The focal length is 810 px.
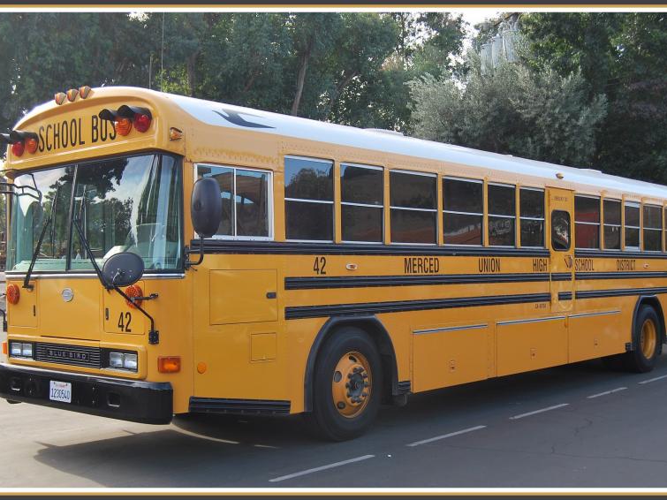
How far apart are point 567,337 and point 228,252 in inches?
228

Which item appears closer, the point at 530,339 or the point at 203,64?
the point at 530,339

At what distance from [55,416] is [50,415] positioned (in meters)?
0.09

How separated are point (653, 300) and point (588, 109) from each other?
10460 mm

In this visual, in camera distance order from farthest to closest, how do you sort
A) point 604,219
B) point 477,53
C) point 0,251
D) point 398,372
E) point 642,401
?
point 0,251, point 477,53, point 604,219, point 642,401, point 398,372

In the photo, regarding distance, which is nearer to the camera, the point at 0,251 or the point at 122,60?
the point at 122,60

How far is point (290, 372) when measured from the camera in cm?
700

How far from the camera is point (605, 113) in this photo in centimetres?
2247

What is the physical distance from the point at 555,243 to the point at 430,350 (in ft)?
10.1

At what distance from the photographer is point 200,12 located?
27078mm

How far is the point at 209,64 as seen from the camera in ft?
91.1

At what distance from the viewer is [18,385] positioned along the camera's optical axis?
23.3 ft

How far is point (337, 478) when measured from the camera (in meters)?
6.23

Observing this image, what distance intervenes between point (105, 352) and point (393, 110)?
30.2 m

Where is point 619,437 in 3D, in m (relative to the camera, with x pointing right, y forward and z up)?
(2.73, 7.71, -1.79)

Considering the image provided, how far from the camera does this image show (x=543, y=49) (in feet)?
78.5

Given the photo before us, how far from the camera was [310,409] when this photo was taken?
7.19 meters

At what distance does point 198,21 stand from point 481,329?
20676mm

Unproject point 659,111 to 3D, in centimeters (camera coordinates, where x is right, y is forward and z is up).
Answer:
(940, 2325, 399)

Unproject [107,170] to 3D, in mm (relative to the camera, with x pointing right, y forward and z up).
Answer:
(-1871, 6751, 654)

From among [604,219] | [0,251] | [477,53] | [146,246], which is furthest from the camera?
[0,251]

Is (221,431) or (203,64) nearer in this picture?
(221,431)

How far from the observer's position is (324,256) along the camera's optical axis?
7.46 metres
